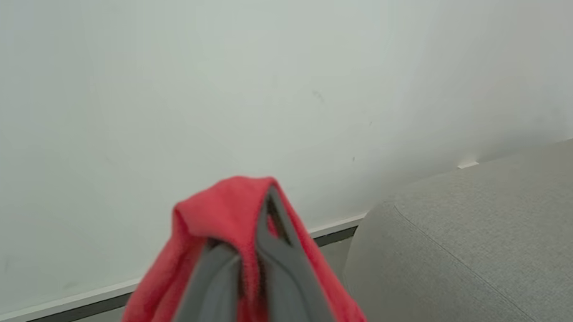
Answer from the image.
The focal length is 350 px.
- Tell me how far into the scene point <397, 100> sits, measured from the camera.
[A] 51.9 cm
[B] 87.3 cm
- [B]
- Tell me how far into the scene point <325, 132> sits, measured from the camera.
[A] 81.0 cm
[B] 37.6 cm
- [A]
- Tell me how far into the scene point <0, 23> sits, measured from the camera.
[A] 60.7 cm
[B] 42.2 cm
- [B]
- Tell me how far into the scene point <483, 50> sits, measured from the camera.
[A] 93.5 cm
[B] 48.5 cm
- [A]
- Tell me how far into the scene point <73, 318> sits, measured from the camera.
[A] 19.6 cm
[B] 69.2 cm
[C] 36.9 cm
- [B]
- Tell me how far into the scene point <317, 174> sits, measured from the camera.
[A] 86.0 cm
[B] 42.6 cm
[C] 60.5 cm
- [A]
